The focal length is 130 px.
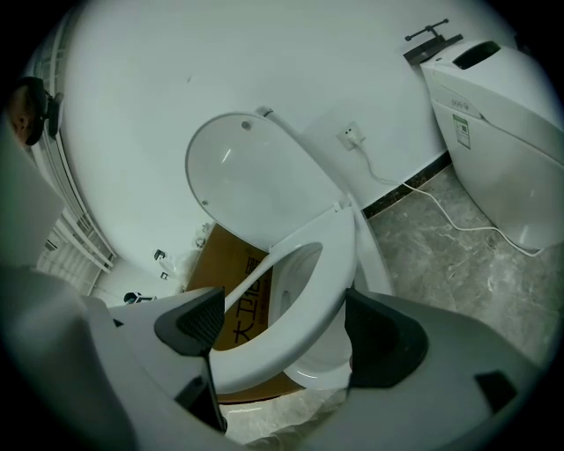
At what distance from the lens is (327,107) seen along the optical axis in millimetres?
348

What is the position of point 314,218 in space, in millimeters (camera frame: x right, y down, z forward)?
(90, -20, 375)

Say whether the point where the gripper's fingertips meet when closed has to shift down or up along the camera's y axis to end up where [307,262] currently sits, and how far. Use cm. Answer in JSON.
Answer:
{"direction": "down", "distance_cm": 7.5}

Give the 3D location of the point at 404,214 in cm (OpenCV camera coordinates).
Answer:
(60.1, -5.7, 52.4)

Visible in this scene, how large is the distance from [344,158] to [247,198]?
0.41 metres

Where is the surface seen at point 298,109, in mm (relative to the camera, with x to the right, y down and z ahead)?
(52, -393, 364)

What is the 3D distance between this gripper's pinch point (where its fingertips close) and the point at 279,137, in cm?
26.7

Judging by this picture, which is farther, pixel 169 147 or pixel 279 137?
pixel 169 147

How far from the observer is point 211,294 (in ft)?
0.22

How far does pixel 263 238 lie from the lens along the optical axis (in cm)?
46.5

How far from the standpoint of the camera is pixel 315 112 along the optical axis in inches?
14.34

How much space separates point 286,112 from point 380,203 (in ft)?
2.00

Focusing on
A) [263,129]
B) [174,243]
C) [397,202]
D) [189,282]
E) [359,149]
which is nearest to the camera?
[263,129]

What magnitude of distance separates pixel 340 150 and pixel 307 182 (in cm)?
29.4

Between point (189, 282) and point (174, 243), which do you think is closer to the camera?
point (189, 282)

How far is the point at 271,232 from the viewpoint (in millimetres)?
441

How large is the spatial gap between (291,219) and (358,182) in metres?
0.39

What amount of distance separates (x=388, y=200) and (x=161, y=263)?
1926 millimetres

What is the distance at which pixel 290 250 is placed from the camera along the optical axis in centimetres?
40.2

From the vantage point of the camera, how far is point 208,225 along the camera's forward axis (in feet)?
1.98

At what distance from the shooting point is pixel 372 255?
0.23m

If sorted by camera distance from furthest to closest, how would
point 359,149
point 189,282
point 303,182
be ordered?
point 359,149 > point 189,282 > point 303,182

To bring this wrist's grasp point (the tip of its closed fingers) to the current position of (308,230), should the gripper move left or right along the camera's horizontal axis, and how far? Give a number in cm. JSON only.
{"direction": "right", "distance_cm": 8.1}

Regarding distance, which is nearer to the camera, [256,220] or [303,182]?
[303,182]

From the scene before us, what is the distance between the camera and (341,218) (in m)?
0.30

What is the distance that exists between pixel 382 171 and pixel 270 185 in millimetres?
517

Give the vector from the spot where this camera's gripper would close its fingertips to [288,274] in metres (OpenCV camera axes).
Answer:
(0.028, 0.119, 0.348)
